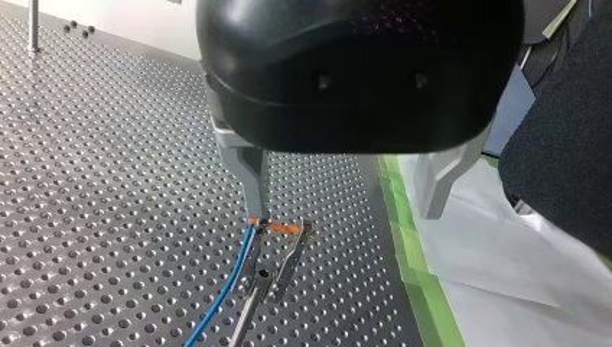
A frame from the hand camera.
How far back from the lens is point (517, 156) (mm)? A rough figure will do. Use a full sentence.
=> The distance between the lens and point (517, 156) is 867 mm.
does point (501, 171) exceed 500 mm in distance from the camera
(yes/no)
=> Yes
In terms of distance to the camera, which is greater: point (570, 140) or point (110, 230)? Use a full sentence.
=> Of the pair point (570, 140) and point (110, 230), the one farther out is point (570, 140).
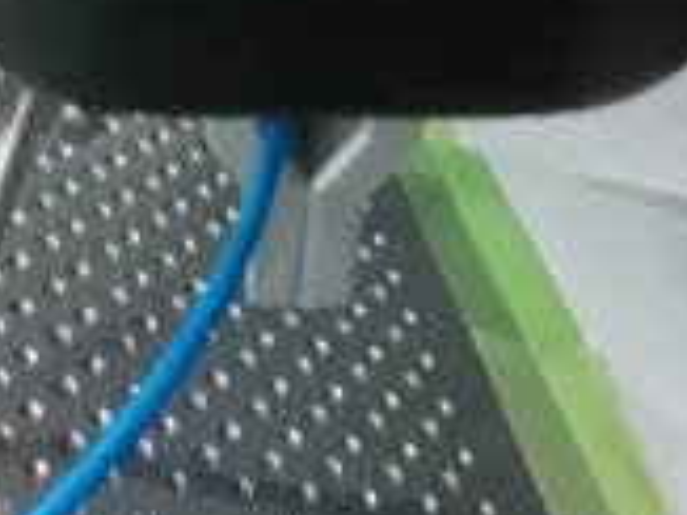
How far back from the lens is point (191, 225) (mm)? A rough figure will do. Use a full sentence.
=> The distance between the lens and point (191, 225) is 440 mm.
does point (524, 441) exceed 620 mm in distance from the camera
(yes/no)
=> No
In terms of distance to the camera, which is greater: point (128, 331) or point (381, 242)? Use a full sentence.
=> Of the pair point (128, 331) and point (381, 242), the one farther out is point (381, 242).
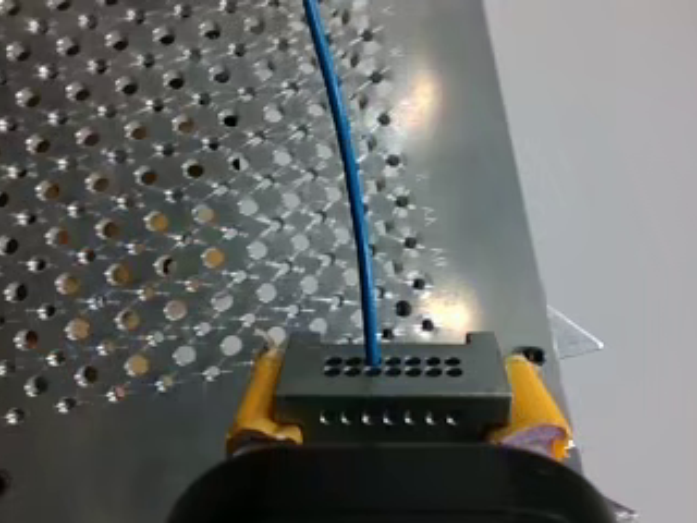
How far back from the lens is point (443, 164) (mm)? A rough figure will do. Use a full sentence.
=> The distance between the lens and point (443, 164) is 315 mm.
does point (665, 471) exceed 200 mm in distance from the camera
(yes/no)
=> Yes
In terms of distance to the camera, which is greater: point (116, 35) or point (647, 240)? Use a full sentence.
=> Of the pair point (116, 35) and point (647, 240), the one farther out is point (647, 240).
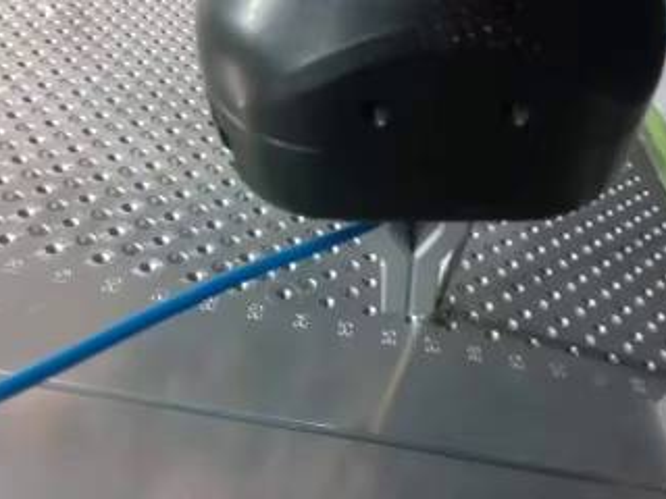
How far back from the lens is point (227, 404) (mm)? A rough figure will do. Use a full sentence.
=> The distance between the lens and point (227, 404) is 233 mm.
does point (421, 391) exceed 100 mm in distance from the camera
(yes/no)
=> Yes
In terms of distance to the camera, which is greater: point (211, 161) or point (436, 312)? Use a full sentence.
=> Of the pair point (211, 161) and point (436, 312), the one farther out is point (211, 161).
